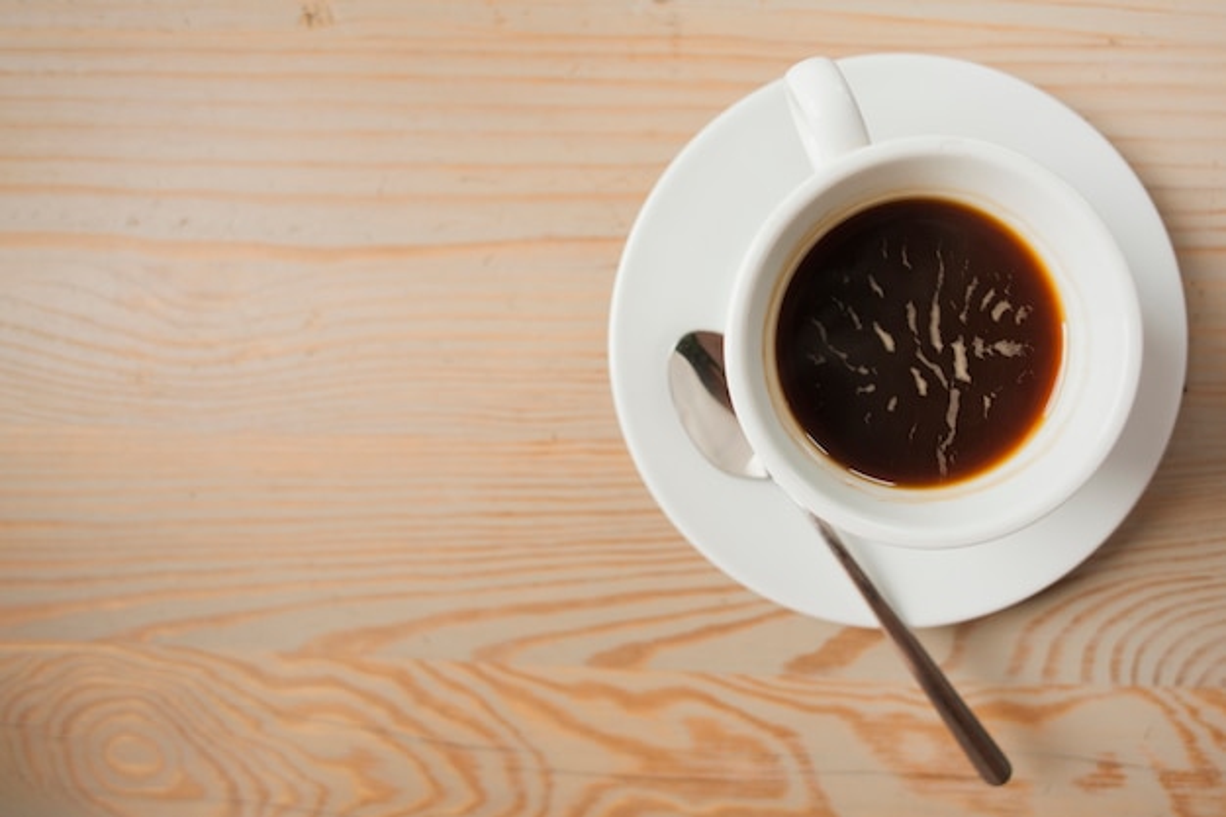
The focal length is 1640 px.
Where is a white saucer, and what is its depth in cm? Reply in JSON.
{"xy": [700, 290], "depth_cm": 43.1}
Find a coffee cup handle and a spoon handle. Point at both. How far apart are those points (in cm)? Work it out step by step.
Coffee cup handle: at (823, 110), depth: about 37.6 cm
Spoon handle: at (927, 672), depth: about 42.9 cm
Offset in the image plane: about 14.1 cm
Depth offset = 42.9 - 37.6 = 5.3 cm
Straight-line distance = sqrt(offset in the image plane^2 + depth offset^2) = sqrt(14.1^2 + 5.3^2) = 15.1 cm
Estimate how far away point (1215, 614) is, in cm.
44.9
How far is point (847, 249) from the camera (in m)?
0.410
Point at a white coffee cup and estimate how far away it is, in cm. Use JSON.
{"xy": [1035, 224], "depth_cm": 40.0}
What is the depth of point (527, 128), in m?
0.465
